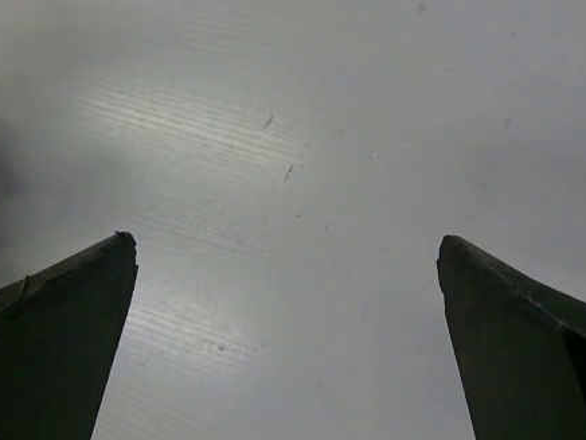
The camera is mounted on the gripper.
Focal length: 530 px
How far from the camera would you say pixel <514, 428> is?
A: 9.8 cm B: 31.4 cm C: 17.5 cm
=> A
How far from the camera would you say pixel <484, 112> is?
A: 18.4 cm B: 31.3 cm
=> B
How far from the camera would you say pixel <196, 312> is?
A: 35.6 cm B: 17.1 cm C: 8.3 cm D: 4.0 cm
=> A
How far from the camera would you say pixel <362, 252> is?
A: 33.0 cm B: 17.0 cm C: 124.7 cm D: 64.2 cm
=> A
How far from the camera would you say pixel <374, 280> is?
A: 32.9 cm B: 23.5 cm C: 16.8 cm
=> A
